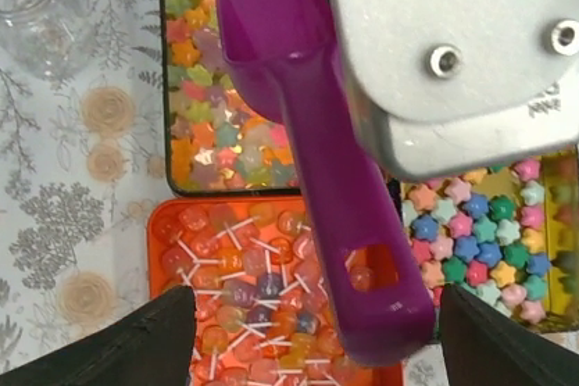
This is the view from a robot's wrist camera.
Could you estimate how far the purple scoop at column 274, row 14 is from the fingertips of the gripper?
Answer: ~14.3 cm
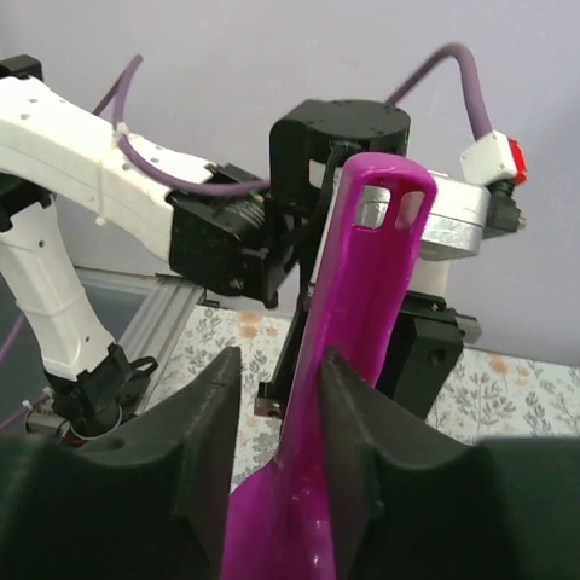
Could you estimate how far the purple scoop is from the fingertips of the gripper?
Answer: ~5.9 cm
